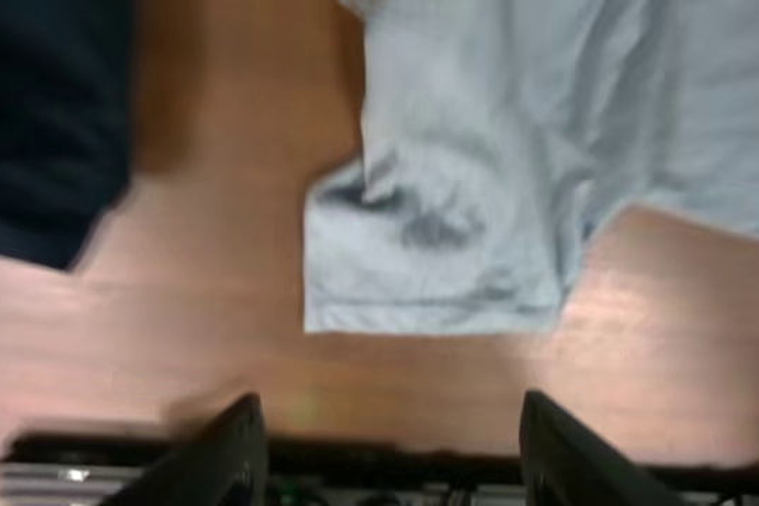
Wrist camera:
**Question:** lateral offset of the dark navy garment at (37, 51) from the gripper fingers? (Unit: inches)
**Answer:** 5 inches to the left, approximately.

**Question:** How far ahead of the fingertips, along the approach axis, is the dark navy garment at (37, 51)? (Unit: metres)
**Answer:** Something like 0.12 metres.

